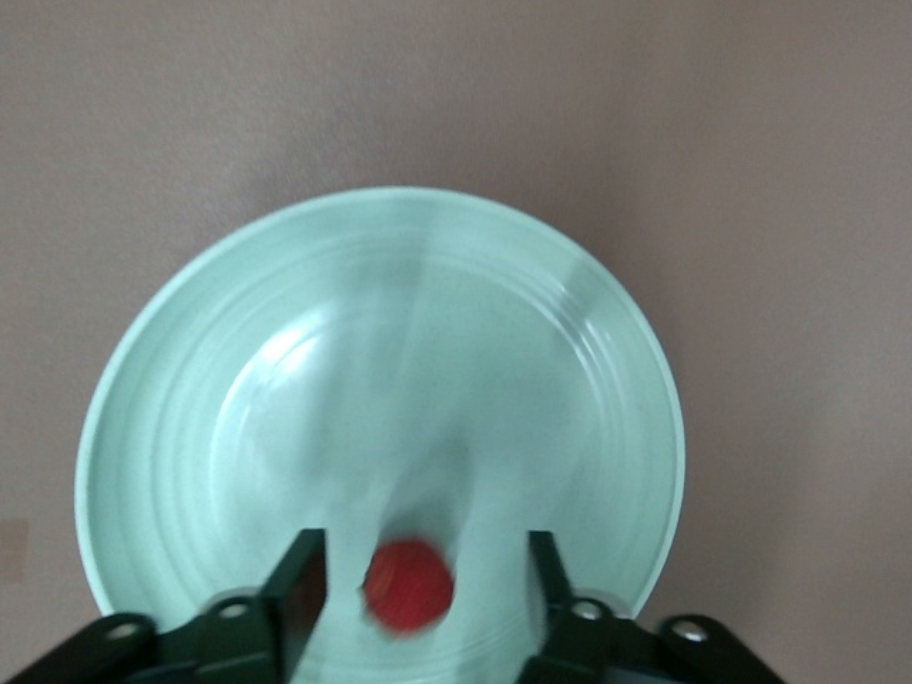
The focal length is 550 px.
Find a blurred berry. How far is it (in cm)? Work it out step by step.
Pixel: (409, 583)
Edges: (400, 540), (416, 631)
Size in the image = √((416 - 400)² + (631 - 540)²) = 92 px
Actual size ≈ 3.1 cm
Distance = focal length · actual size / size in the image = 550 · 3.1 / 92 = 18.5 cm
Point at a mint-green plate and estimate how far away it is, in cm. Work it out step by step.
Pixel: (215, 428)
Edges: (81, 436), (683, 436)
Size in the image = 683 - 81 = 602 px
Actual size ≈ 19.2 cm
Distance = focal length · actual size / size in the image = 550 · 19.2 / 602 = 17.5 cm
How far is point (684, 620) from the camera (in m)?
0.107
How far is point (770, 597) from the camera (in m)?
0.245
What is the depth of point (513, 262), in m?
0.189
